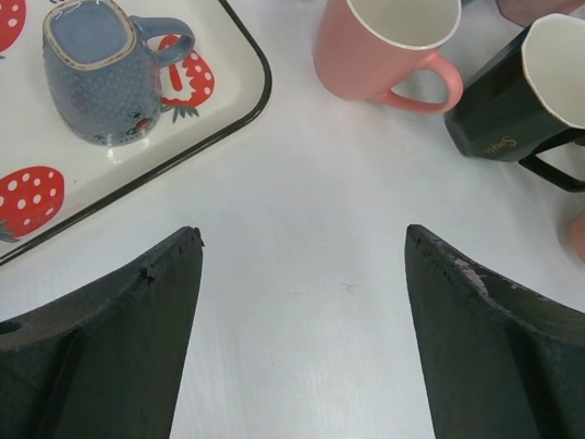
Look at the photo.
To place the dark pink handle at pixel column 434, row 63 at the blue mug at pixel column 102, row 65, which direction across the image would it travel, left or right? Answer: left
From the camera's view, is the glossy ceramic pink mug at pixel column 391, row 14 to the left of my hand? Answer: no
